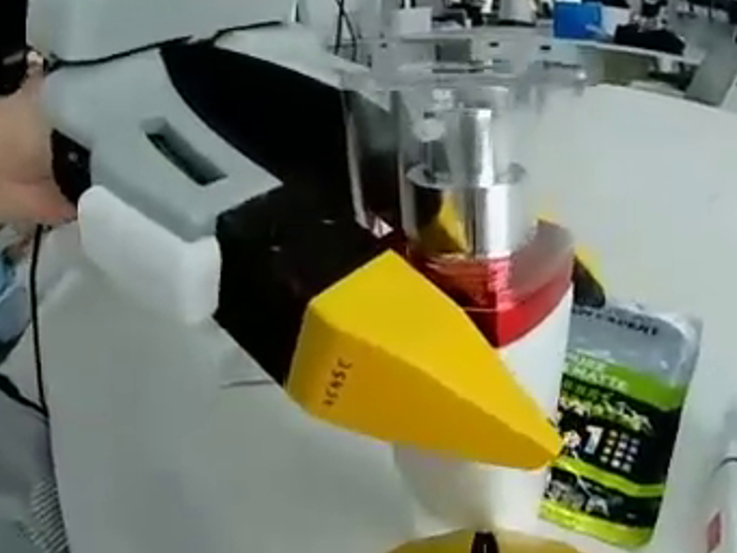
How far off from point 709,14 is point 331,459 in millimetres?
5709

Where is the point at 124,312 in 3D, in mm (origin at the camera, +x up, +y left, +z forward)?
(-25, 230, 382)

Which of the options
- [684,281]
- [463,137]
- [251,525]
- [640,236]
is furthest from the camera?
[640,236]

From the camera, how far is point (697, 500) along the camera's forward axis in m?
0.139

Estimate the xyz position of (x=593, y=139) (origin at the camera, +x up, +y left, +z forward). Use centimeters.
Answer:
(20.0, -29.8, 55.9)

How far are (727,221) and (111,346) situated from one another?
0.558m

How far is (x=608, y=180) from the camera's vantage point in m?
0.429

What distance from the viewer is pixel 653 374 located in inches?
7.88

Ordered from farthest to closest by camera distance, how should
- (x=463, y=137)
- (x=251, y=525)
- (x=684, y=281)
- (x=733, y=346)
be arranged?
(x=684, y=281)
(x=733, y=346)
(x=251, y=525)
(x=463, y=137)

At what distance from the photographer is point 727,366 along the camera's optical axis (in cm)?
19.4

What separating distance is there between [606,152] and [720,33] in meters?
4.904

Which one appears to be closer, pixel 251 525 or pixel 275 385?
pixel 251 525

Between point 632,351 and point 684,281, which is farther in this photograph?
point 684,281

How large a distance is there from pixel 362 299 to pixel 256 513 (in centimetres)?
16.9

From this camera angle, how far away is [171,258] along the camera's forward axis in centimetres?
6.9

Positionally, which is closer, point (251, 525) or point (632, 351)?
point (251, 525)

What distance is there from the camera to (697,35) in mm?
3492

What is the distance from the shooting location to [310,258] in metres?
0.071

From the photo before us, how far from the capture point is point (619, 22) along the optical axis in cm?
221.3

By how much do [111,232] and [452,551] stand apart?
96mm

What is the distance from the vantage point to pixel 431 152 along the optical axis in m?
0.073

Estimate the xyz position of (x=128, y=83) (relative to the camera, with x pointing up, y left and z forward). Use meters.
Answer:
(0.042, 0.055, 0.084)

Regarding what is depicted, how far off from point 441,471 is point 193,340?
26.1 cm
